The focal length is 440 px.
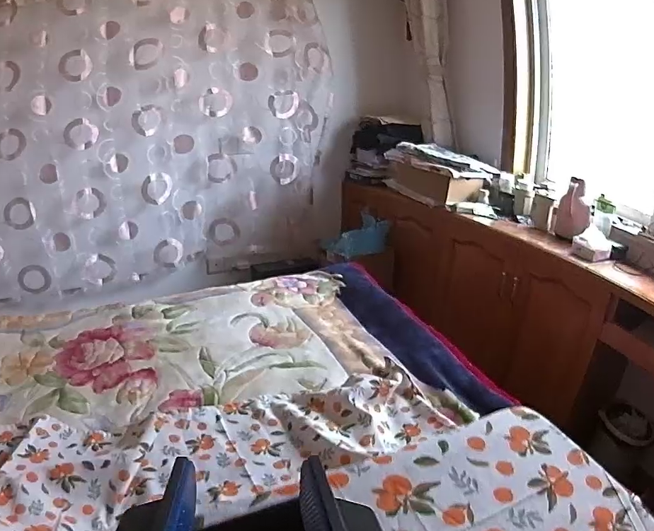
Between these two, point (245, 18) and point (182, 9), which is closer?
point (182, 9)

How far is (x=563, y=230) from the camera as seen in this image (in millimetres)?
1483

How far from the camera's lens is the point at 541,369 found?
137.4cm

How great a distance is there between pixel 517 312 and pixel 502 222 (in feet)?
1.21

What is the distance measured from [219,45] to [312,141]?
26.17 inches

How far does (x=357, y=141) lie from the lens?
7.417 ft

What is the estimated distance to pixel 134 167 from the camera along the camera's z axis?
5.865ft

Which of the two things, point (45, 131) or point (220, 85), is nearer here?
point (45, 131)

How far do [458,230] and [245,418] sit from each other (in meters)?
1.20

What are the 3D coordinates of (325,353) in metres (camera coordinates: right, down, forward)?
(-0.001, 0.215, 1.059)

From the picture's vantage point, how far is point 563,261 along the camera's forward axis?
50.03 inches

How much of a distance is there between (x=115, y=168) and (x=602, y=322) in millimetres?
1952

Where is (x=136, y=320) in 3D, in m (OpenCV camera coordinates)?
(-0.535, 0.145, 1.143)

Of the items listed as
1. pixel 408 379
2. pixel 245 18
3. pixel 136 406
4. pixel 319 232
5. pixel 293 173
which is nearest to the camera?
pixel 136 406

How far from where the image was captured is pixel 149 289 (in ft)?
6.49

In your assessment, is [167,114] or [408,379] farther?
[167,114]

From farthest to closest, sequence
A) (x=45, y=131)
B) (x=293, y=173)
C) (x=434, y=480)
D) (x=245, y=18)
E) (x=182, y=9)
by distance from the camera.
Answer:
1. (x=293, y=173)
2. (x=245, y=18)
3. (x=182, y=9)
4. (x=45, y=131)
5. (x=434, y=480)

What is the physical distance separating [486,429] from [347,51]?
2135 millimetres

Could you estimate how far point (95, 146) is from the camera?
1664 mm

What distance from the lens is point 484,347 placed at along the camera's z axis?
5.283ft

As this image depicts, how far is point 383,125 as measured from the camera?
6.856 ft

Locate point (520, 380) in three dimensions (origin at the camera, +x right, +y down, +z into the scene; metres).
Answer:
(0.730, 0.381, 1.465)

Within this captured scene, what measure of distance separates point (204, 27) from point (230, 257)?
1145 millimetres
